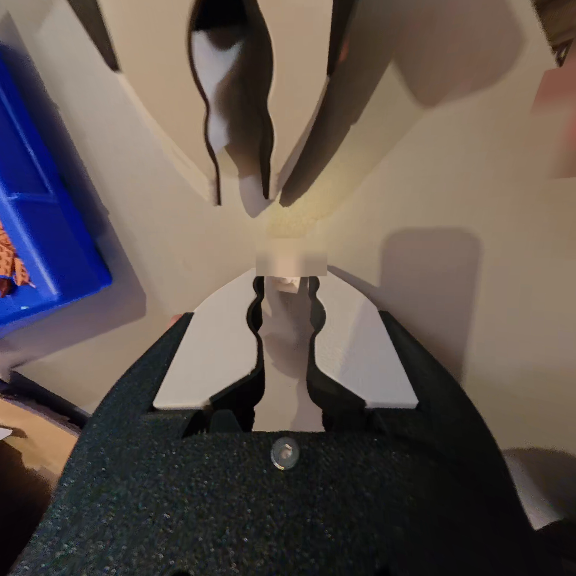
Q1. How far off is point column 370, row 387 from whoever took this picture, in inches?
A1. 2.6 in

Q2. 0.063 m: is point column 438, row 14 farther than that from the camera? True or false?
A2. true

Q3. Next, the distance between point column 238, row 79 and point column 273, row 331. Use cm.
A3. 15.3 cm

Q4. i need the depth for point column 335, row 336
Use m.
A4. 0.083 m

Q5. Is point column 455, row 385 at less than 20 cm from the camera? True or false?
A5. true

